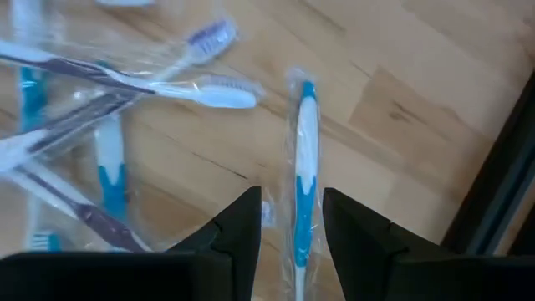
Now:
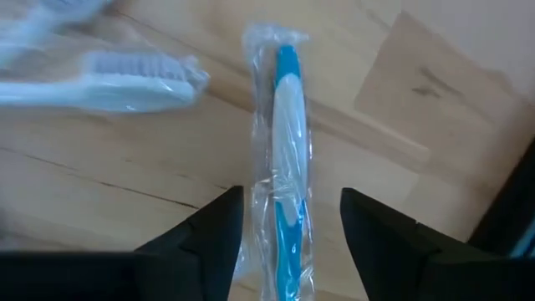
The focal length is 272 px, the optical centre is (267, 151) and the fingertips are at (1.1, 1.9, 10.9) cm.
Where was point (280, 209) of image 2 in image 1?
[298, 180]
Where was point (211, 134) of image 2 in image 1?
[260, 129]
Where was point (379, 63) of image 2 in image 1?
[366, 97]
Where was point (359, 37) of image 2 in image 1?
[352, 80]
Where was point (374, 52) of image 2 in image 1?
[361, 89]
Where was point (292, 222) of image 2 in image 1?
[307, 191]
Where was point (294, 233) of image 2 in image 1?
[308, 200]
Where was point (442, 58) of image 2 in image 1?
[408, 96]
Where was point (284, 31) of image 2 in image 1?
[307, 73]
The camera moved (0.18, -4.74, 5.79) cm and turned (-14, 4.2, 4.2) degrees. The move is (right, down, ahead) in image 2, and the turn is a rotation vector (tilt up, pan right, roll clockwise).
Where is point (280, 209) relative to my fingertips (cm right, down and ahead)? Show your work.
Match in image 1: (298, 180)
Lens distortion: small
With the camera's turn undone = (298, 180) rotated by (14, -4.2, -4.2) degrees = (278, 112)
Parallax in y = 112 - 209 = -97 px
Pixels from centre = 112 - 151 = -39 px
Depth = (focal length · move down - pixels from centre · move ahead) / parallax = (272 · (-4.74) - (-39) · 5.79) / (-97) = (-1289.28 - (-225.81)) / (-97) = -1063.47 / (-97) = 11.0 cm
Right of the camera = (x - centre x) · depth / focal length = (280 - 267) · 11.0 / 272 = 0.5 cm
Down from the camera = (y - centre y) · depth / focal length = (209 - 151) · 11.0 / 272 = 2.3 cm
From the fingertips = (right, down, depth) - fingertips = (0.5, 2.3, 11.0) - (1.1, 1.9, 10.9) = (-0.6, 0.4, 0.1) cm
Is that point where the fingertips would close? yes
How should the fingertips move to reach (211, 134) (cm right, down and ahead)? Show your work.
Match in image 1: (260, 129)
Lens distortion: small
With the camera's turn undone = (260, 129) rotated by (14, -4.2, -4.2) degrees = (235, 60)
Parallax in y = 60 - 134 = -74 px
Pixels from centre = 60 - 151 = -91 px
Depth = (focal length · move down - pixels from centre · move ahead) / parallax = (272 · (-4.74) - (-91) · 5.79) / (-74) = (-1289.28 - (-526.89)) / (-74) = -762.39 / (-74) = 10.3 cm
Right of the camera = (x - centre x) · depth / focal length = (211 - 267) · 10.3 / 272 = -2.1 cm
Down from the camera = (y - centre y) · depth / focal length = (134 - 151) · 10.3 / 272 = -0.6 cm
From the fingertips = (right, down, depth) - fingertips = (-2.1, -0.6, 10.3) - (1.1, 1.9, 10.9) = (-3.2, -2.5, -0.6) cm
Is that point where the fingertips would close? no
